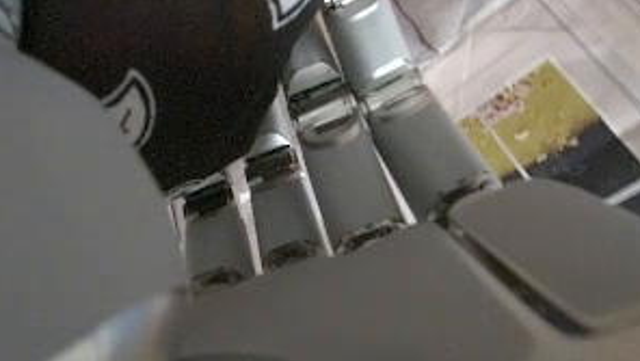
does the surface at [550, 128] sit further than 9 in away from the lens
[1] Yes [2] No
1
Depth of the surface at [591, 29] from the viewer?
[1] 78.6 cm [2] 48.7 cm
2
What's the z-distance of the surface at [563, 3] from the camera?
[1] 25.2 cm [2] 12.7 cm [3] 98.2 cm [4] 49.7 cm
4
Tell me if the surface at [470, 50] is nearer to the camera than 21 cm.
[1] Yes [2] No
2
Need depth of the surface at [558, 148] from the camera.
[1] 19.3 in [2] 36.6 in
1
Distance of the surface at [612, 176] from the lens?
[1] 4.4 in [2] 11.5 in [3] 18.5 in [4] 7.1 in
3
